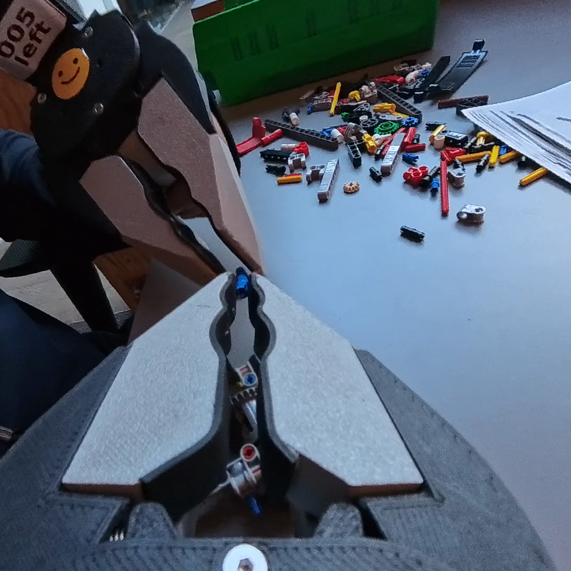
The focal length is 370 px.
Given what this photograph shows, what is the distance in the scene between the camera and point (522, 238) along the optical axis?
0.243 meters

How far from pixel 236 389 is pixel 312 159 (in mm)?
262

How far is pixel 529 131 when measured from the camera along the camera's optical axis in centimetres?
30.8

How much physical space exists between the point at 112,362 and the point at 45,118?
0.166 meters

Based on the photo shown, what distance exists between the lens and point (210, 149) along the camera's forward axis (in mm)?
159

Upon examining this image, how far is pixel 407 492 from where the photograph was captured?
6.4cm

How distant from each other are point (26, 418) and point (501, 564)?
267 mm

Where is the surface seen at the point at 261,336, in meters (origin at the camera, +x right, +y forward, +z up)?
(-0.008, 0.105, -0.015)

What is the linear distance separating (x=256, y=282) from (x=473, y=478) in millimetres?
81

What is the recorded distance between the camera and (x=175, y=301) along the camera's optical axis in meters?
0.273

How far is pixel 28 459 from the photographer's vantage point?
60 mm

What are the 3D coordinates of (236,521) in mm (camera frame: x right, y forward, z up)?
(-23, 157, -106)

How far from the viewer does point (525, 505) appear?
0.477 ft

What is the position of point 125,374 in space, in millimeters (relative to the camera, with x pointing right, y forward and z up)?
(-38, 82, -21)

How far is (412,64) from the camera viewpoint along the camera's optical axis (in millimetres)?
458

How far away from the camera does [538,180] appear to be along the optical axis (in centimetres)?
27.8
